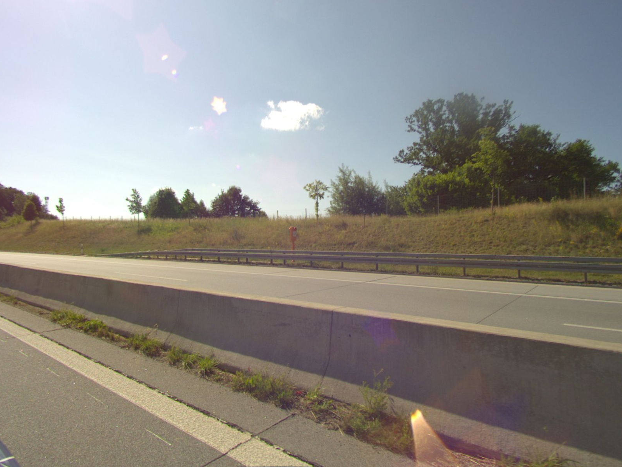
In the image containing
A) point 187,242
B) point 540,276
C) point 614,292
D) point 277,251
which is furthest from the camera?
point 187,242

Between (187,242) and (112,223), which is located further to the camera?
(112,223)

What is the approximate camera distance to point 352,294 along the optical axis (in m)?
11.2

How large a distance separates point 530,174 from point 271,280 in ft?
175

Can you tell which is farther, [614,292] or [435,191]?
[435,191]

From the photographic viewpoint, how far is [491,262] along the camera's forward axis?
15663 millimetres

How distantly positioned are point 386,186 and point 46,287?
55783 millimetres

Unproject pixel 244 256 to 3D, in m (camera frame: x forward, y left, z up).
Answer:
(24.31, 4.23, -1.40)

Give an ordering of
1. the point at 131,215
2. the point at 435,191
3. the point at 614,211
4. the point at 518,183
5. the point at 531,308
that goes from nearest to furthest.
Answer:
the point at 531,308 < the point at 614,211 < the point at 435,191 < the point at 131,215 < the point at 518,183

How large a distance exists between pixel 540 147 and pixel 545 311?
213 feet

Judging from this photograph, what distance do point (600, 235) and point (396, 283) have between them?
31.1 feet

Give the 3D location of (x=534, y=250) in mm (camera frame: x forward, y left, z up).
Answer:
(17722, -9709, -696)

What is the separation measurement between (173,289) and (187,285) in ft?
2.52

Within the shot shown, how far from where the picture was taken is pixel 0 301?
29.0ft

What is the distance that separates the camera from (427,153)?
67196 mm

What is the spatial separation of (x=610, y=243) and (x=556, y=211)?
139 inches

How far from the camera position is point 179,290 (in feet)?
39.6

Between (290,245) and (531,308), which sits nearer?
(531,308)

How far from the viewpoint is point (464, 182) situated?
44.2 metres

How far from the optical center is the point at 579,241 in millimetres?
17160

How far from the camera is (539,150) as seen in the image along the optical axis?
6153cm

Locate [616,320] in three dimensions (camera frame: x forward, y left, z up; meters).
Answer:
(7.85, -5.79, -1.60)

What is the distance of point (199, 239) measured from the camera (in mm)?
34816
